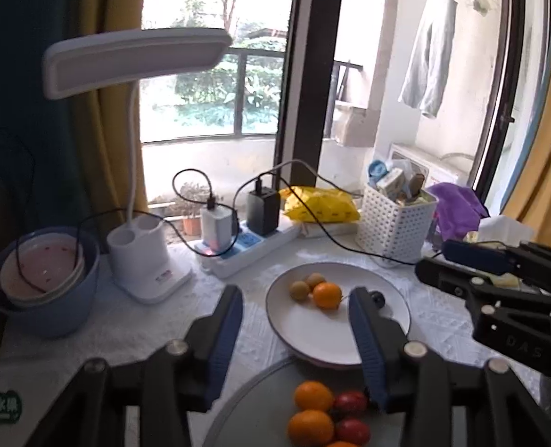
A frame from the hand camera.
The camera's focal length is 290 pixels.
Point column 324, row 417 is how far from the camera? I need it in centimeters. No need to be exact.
It's roughly 20cm from the lens.
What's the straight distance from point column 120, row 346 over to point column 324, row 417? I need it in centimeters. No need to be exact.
23cm or so.
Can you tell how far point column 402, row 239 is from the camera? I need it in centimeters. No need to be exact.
Its depth is about 42cm.
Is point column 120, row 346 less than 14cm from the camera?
nope
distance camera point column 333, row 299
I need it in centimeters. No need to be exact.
Roughly 35cm.
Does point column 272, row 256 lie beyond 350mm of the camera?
yep
